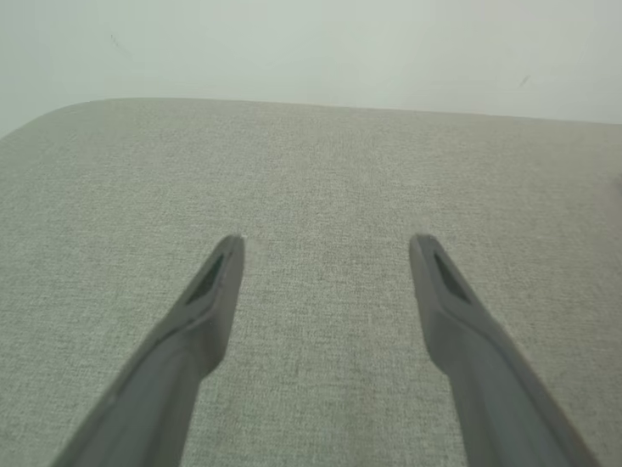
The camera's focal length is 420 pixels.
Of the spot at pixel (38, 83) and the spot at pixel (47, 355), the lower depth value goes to the spot at pixel (47, 355).
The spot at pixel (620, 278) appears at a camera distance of 9.1 inches.
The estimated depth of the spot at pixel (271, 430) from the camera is 6.8 inches.
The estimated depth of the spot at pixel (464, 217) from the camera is 10.6 inches.
